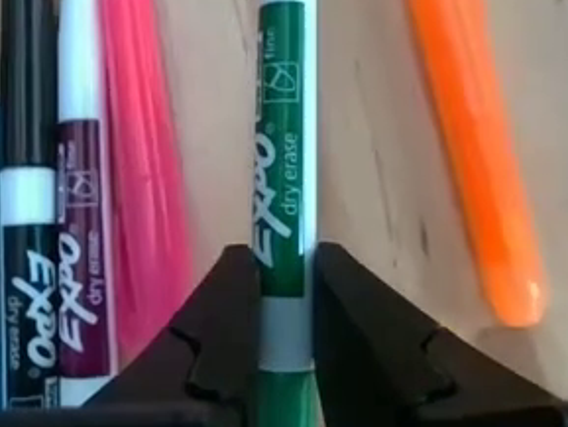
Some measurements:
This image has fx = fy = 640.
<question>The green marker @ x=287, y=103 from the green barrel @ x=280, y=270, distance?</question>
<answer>2.5 cm</answer>
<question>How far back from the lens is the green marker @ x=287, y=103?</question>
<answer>9.5 cm</answer>
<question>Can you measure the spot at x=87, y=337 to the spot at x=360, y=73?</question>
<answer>7.7 cm</answer>
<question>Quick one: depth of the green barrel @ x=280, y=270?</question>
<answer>9.4 cm</answer>
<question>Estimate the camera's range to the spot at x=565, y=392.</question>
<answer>13.6 cm</answer>
